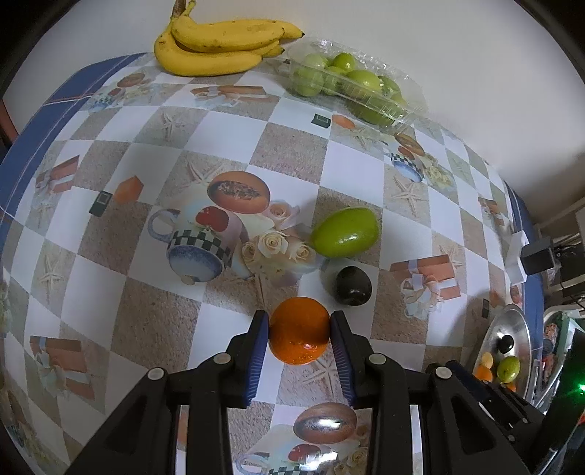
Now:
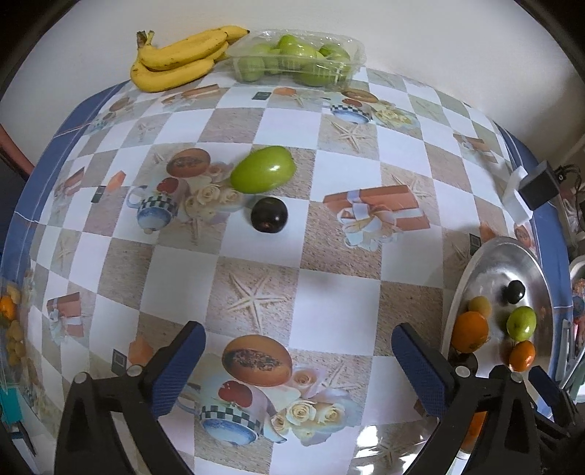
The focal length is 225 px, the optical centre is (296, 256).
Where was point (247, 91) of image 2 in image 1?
[302, 109]
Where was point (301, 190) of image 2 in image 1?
[371, 255]
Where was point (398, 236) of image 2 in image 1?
[440, 305]
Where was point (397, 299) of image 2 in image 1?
[434, 359]
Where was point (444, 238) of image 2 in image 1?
[468, 304]
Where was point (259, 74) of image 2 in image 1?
[316, 91]
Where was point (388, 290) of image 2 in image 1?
[429, 353]
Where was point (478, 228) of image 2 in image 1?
[488, 293]
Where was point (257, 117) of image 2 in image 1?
[321, 149]
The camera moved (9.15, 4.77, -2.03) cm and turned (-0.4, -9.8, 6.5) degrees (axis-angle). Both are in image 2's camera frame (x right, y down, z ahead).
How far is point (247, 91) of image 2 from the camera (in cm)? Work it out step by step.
Match in image 1: (302, 109)
Lens distortion: too large to triangulate
Depth ≈ 23.6 cm
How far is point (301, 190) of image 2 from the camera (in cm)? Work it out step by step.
Match in image 1: (371, 255)
Lens distortion: small
Corrected for the turn = (371, 255) rotated by (0.4, 9.8, -6.5) degrees = (416, 242)
Parallax in x = 416 - 301 = 115 px
Pixels from centre = 416 - 296 = 120 px
Depth = (focal length × move right - pixels from centre × move ahead) / parallax = (225 × 9.15 - 120 × (-2.03)) / 115 = (2058.75 - (-243.6)) / 115 = 2302.35 / 115 = 20.0 cm
